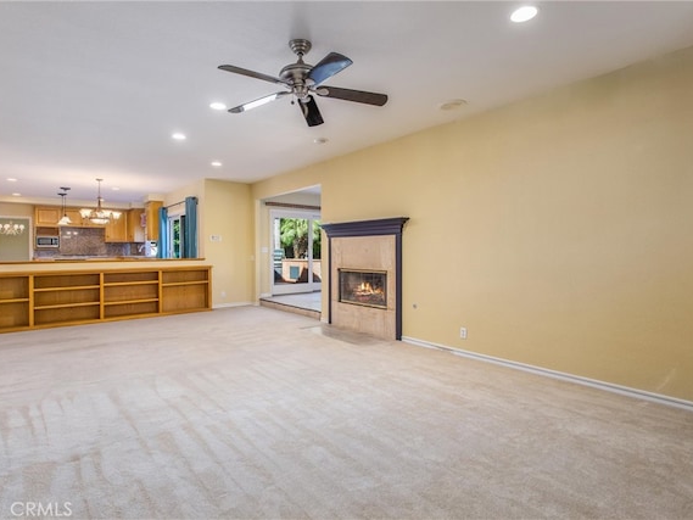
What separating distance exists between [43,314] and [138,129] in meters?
3.65

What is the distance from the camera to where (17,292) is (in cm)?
571

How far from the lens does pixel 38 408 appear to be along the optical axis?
281 cm

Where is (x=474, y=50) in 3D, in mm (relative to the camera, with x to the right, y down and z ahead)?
(944, -1554, 2872)

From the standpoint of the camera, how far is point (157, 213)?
971 cm

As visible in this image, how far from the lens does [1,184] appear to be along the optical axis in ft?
25.1

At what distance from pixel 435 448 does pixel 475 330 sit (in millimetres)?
2136

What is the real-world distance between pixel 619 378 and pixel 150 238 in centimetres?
1001

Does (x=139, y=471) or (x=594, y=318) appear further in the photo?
(x=594, y=318)

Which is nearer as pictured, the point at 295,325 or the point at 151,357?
the point at 151,357

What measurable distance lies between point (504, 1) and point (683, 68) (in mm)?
1692

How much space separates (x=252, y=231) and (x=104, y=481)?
6740 millimetres

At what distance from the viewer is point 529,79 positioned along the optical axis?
133 inches

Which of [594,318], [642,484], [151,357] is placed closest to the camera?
[642,484]

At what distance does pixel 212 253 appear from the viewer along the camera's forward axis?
25.8ft

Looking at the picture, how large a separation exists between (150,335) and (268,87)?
12.5 feet

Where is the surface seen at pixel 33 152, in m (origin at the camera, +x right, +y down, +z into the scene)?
(-4.54, -1.55, 5.39)

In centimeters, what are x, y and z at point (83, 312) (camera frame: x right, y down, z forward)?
(-446, 89, 632)

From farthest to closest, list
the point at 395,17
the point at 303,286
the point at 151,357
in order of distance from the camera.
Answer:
the point at 303,286 → the point at 151,357 → the point at 395,17

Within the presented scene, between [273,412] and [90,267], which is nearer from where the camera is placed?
[273,412]

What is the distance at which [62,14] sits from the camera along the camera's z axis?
7.55ft

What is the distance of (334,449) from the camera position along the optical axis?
230 cm

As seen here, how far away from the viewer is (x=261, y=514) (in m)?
1.73
